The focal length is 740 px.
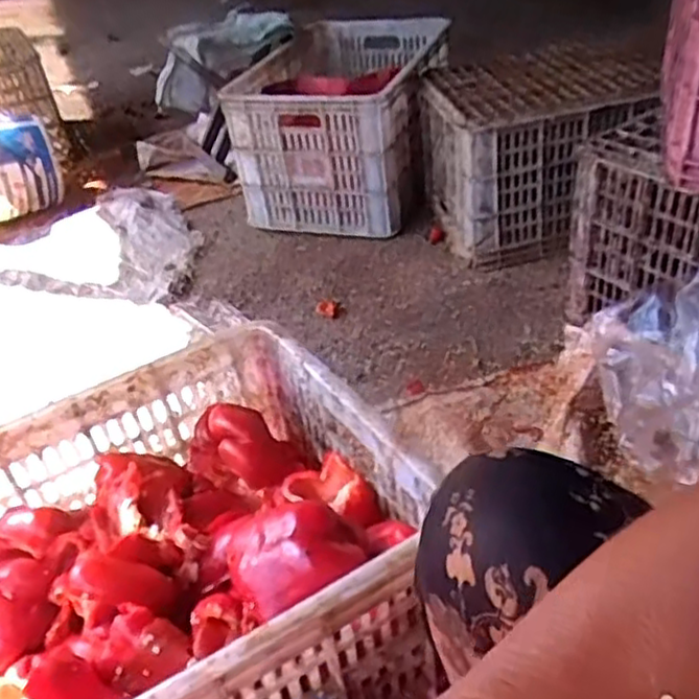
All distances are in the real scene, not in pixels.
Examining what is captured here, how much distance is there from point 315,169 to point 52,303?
60.2 cm

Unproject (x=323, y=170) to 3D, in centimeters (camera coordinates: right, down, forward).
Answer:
(-5.3, -36.1, 148.7)

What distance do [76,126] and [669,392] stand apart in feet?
6.942

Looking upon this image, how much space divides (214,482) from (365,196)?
887 millimetres

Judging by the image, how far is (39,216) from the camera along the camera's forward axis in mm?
1859

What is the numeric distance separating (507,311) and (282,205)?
0.569 meters

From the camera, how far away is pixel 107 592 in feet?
1.911

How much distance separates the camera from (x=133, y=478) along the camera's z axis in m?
0.688

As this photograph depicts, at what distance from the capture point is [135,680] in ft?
1.832

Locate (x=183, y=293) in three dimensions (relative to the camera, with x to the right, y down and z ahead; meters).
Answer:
(-0.322, -0.110, 1.426)

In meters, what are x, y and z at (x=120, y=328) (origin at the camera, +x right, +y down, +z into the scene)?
(-0.434, -0.040, 1.392)

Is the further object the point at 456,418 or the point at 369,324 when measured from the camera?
the point at 369,324

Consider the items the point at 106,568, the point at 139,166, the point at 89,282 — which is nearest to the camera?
the point at 106,568

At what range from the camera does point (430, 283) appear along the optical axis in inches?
53.96

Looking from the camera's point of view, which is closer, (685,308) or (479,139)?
(685,308)

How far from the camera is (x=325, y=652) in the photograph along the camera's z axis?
53.8 cm

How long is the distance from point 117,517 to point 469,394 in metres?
0.568

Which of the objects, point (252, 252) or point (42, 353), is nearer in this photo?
point (42, 353)

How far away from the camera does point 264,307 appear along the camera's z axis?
4.507ft

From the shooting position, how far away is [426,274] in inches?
54.80

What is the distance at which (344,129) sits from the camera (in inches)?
55.56

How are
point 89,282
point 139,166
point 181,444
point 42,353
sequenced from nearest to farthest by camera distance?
point 181,444, point 42,353, point 89,282, point 139,166

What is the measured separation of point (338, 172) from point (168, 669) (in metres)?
1.110
